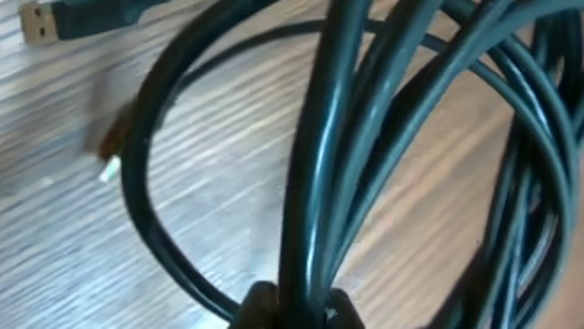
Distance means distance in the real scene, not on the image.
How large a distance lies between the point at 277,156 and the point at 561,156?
13.1cm

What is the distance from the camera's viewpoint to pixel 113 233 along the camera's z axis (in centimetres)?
21.5

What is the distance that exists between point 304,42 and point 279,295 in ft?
0.537

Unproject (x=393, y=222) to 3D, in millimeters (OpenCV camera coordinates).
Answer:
(49, 28, 284)

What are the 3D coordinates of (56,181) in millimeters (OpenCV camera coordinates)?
(-79, 5, 199)

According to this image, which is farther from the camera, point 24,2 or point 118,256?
point 118,256

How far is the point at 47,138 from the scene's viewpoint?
0.194m

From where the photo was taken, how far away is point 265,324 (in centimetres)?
7.9

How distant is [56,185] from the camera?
0.199 metres

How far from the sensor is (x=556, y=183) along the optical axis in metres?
0.127

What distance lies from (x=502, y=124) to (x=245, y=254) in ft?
0.509

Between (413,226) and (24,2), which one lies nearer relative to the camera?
(24,2)

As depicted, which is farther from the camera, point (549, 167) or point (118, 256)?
point (118, 256)

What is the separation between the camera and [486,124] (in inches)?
11.72

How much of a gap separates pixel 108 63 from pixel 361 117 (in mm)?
146

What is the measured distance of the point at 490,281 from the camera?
0.415ft

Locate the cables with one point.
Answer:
(452,54)

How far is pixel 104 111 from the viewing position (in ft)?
0.657
